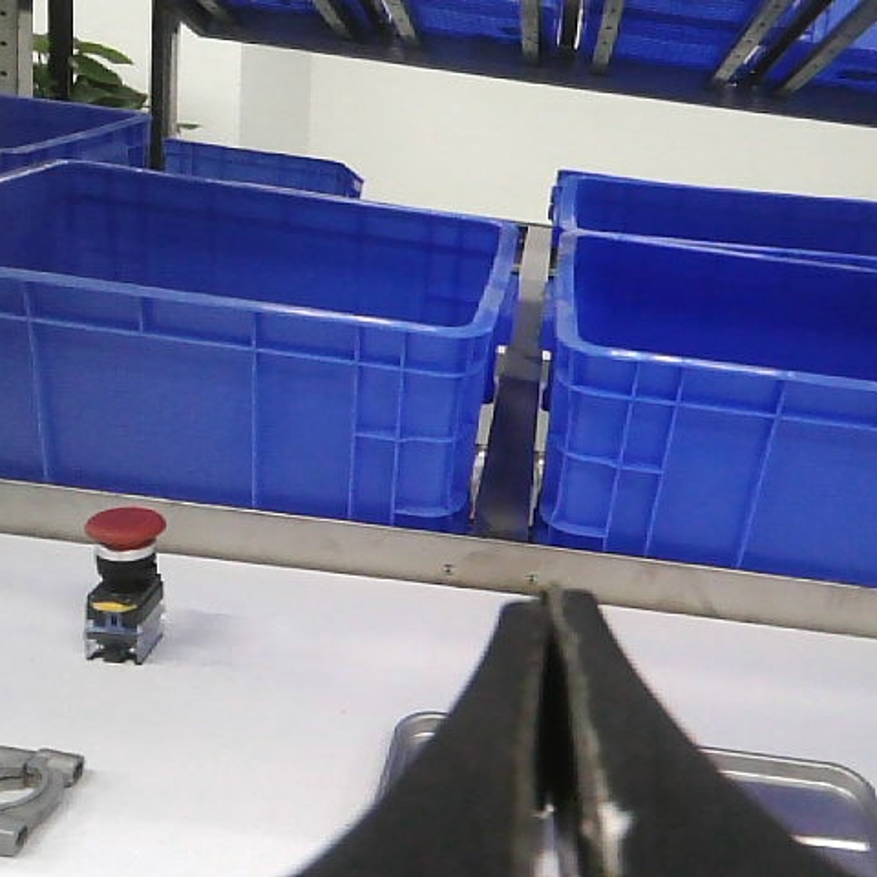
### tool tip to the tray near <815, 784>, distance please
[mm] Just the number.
386

